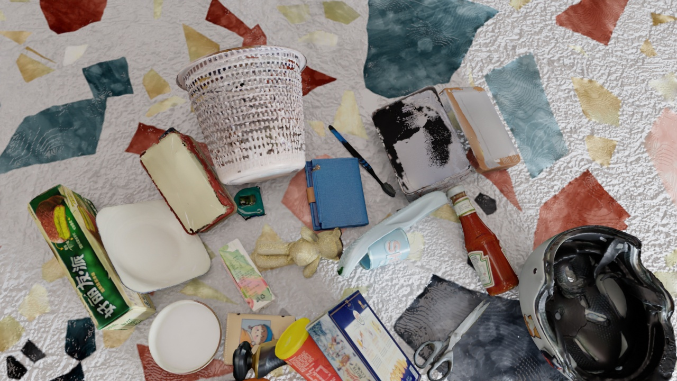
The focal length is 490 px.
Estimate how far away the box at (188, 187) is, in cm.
83.1
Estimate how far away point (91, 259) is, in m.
0.755
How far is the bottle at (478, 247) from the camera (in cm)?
87.8
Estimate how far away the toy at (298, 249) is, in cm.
84.2
